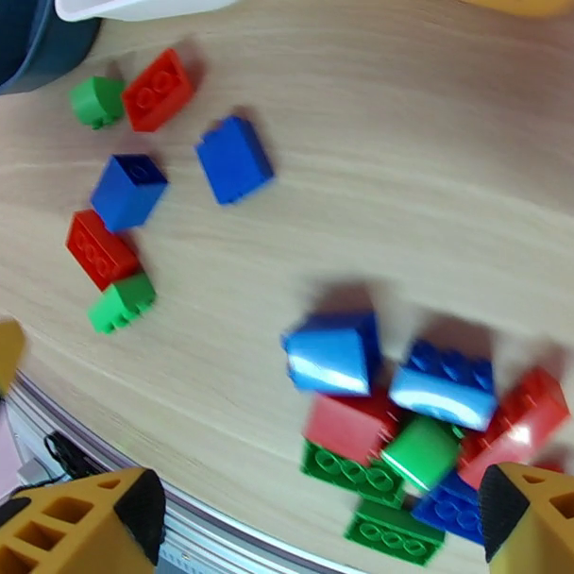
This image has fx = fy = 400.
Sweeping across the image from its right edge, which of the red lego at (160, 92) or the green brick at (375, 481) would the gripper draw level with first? The green brick
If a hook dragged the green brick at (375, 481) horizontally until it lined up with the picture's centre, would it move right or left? Left
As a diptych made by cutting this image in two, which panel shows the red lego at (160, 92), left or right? Left
